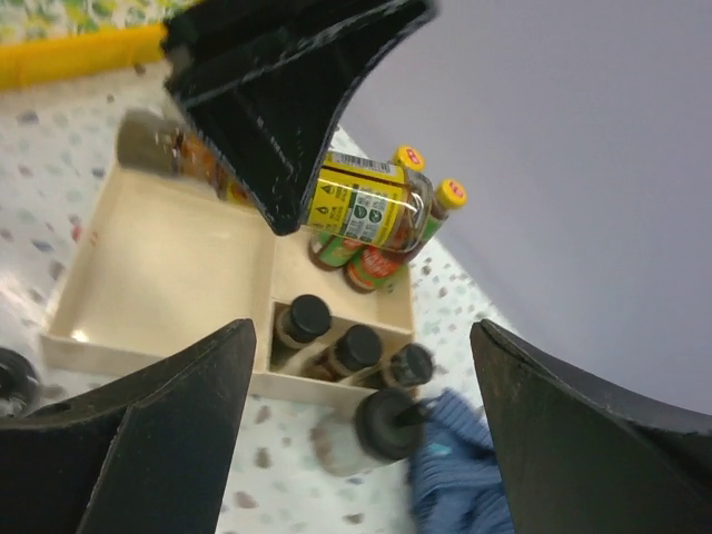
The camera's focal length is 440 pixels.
Between the surface at (505, 435) and the surface at (610, 304), the lens is nearest to the surface at (505, 435).
As for the surface at (668, 397) and the surface at (234, 488), the farther away is the surface at (668, 397).
Between the surface at (470, 431) and the surface at (505, 435), the distance is 40 centimeters.
The real-world distance between the surface at (234, 488) and the surface at (134, 307) is approximately 19 centimeters.
